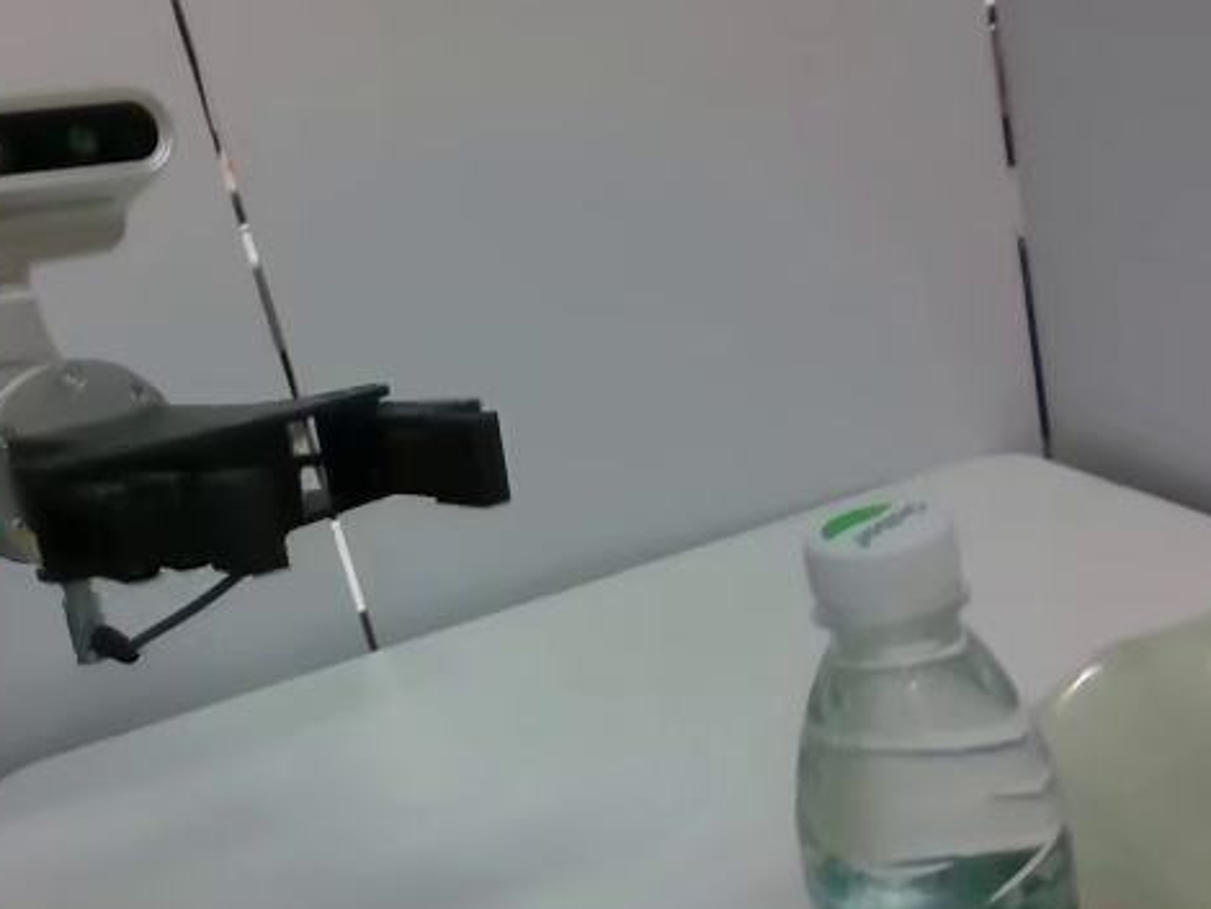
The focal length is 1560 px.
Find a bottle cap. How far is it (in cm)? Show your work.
Pixel: (885, 562)
Edge pixels: (810, 579), (957, 549)
Apparent span = sqrt((957 - 810)**2 + (579 - 549)**2) = 150 px
True span ~ 3.0 cm
Depth = focal length * true span / apparent span = 1560 * 3.0 / 150 = 31.2 cm
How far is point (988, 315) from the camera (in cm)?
86.9
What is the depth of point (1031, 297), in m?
0.85
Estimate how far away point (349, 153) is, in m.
0.78
